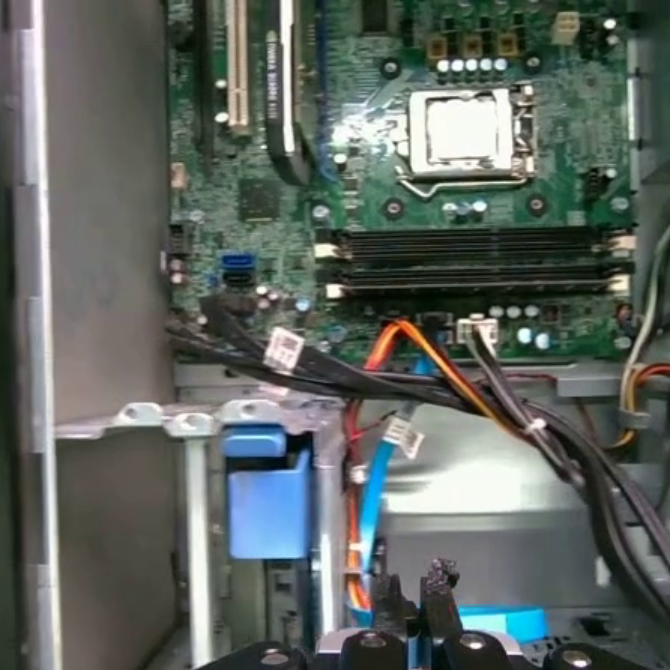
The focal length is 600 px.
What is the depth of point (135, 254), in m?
0.28
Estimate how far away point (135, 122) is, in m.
0.28
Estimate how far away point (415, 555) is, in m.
0.34
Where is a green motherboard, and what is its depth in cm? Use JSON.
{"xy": [386, 158], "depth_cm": 31.6}
